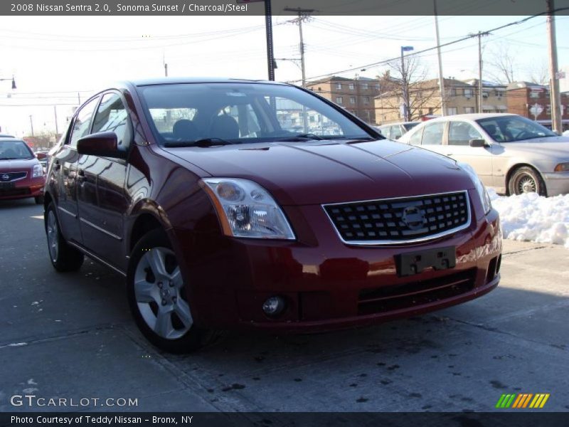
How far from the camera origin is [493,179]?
9867 millimetres

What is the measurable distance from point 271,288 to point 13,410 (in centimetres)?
133

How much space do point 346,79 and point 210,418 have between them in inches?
3019

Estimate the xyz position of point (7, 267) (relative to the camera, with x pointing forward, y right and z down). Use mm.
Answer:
(6371, -2904, 570)

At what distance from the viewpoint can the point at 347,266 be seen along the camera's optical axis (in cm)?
292

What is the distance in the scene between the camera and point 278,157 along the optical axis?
344 centimetres

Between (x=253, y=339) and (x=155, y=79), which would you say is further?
(x=155, y=79)

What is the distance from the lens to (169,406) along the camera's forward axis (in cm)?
282

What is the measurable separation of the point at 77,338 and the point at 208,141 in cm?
151

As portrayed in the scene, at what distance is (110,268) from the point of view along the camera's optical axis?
4.31 metres

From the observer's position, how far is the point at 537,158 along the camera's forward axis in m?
9.05

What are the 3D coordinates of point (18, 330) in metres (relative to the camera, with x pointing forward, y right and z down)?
(4.13, -1.81, 0.79)

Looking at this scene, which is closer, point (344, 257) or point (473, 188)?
point (344, 257)

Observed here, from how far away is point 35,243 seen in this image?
7.96 m

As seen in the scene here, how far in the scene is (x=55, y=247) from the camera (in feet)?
19.4

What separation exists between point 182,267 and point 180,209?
0.99ft

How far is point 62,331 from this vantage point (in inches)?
159

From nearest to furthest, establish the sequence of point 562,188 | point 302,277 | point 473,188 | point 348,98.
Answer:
1. point 302,277
2. point 473,188
3. point 562,188
4. point 348,98

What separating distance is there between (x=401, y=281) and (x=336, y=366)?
0.61m

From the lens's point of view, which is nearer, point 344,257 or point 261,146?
point 344,257

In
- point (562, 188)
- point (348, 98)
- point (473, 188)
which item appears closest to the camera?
point (473, 188)

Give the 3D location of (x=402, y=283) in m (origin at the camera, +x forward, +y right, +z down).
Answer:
(3.04, 0.59, 0.35)

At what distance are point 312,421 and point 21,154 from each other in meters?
14.1
